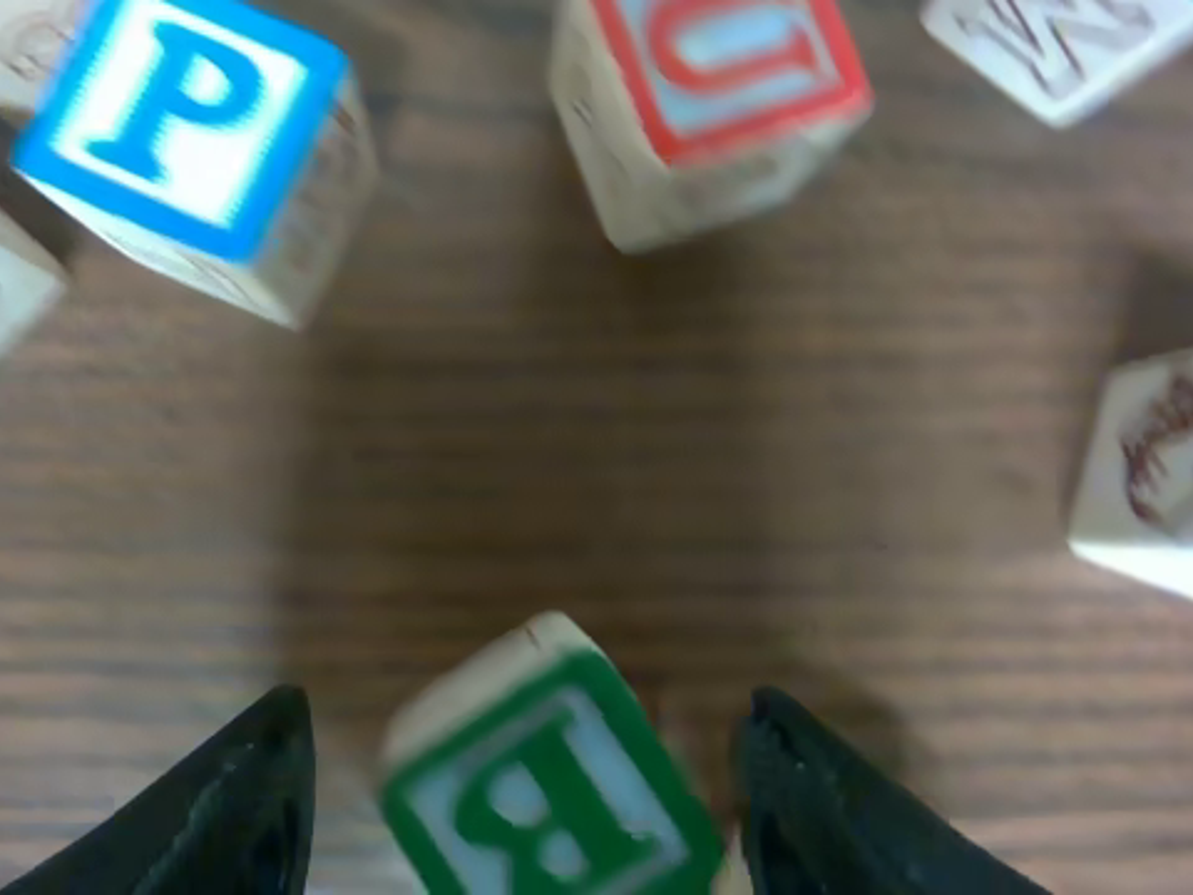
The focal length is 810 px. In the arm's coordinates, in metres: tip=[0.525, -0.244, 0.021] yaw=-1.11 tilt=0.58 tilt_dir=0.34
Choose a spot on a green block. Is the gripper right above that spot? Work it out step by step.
Green block: pixel (543, 806)
Spot straight below the gripper: (509, 734)
Gap right in the image ≈ 0.002 m
Gap up in the image ≈ -0.004 m
Image right, in the arm's axes = (cos(yaw), sin(yaw)) = (cos(-1.11), sin(-1.11)) = (0.445, -0.896)
Image up, in the arm's axes = (-sin(yaw), cos(yaw)) = (0.896, 0.445)
Move = gap right × image right + gap up × image up = 0.002 × (0.445, -0.896) + (-0.004) × (0.896, 0.445) = (-0.003, -0.004) m
Target = tip + move = (0.525, -0.244) + (-0.003, -0.004) = (0.522, -0.248) m
Length of the move = √((-0.003)² + (-0.004)²) = 0.005 m
Lined up (within 0.02 m)? 0.005 < 0.02, so yes
